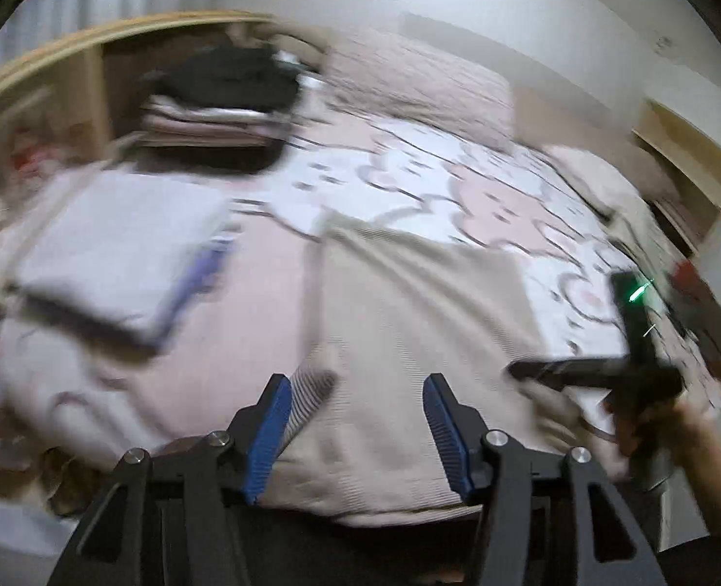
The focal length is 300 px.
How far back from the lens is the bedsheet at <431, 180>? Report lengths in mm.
Approximately 562mm.
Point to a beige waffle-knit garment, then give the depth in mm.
<406, 322>, 307mm
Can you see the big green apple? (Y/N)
N.
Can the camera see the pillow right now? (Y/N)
Y.
